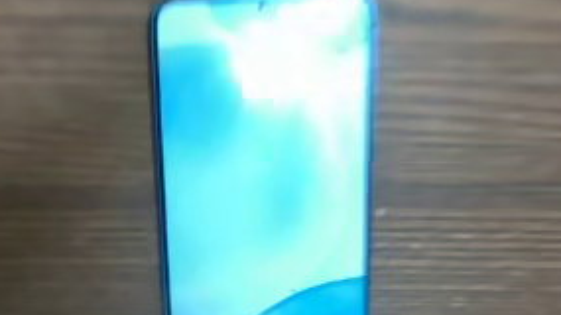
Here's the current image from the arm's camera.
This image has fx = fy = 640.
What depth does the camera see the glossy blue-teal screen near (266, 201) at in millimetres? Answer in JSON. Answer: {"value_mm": 229}
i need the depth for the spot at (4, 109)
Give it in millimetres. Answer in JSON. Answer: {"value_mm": 220}
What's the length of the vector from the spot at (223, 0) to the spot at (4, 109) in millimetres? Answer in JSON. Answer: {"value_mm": 86}
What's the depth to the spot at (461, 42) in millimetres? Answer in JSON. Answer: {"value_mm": 240}
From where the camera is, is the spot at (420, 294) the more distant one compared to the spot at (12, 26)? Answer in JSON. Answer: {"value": true}
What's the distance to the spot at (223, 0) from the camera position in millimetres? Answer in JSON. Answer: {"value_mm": 220}
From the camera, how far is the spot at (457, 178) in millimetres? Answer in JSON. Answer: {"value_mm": 247}
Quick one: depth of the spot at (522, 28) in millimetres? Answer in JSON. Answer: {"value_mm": 242}
